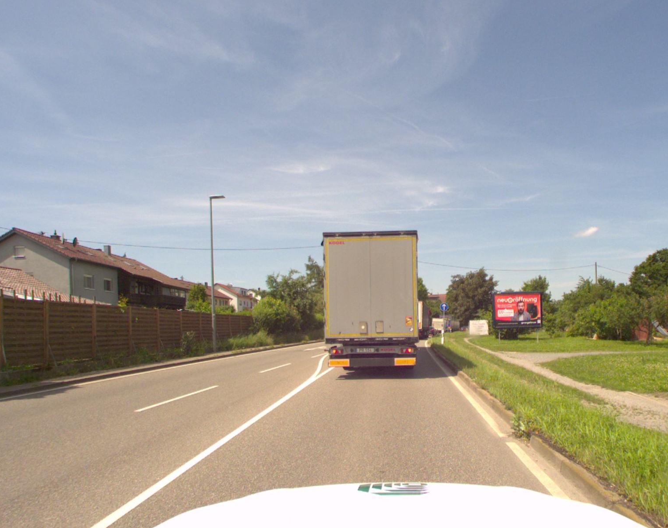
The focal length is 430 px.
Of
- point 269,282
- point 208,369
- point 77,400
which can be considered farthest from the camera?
point 269,282

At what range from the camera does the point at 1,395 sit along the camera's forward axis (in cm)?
1007

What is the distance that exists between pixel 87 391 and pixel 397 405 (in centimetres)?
774

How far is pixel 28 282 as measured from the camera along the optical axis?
34.3 meters

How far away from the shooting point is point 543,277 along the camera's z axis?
203 feet

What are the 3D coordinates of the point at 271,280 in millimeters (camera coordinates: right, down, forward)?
(-5356, 1579, 39428)

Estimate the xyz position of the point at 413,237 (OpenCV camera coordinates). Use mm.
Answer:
(2208, -687, 11538)

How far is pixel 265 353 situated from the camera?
22215 millimetres

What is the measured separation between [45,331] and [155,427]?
8342 mm

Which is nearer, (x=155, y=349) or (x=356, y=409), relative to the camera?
(x=356, y=409)

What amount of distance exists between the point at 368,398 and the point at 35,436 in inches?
209

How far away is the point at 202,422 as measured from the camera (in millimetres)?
6756

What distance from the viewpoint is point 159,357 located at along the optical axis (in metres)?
17.8

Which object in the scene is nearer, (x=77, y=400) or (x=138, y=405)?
(x=138, y=405)

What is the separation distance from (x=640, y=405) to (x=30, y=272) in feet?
150

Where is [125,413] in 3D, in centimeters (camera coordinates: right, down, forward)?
(-356, 259, 762)

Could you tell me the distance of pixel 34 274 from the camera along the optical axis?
4035cm

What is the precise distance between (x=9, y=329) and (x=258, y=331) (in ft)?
59.7

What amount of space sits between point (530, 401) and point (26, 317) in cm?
1298

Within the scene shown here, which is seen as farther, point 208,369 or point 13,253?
point 13,253

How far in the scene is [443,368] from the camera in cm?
1329

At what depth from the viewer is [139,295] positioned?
158 ft

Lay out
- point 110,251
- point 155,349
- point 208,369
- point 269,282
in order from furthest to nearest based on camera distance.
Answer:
point 110,251 → point 269,282 → point 155,349 → point 208,369
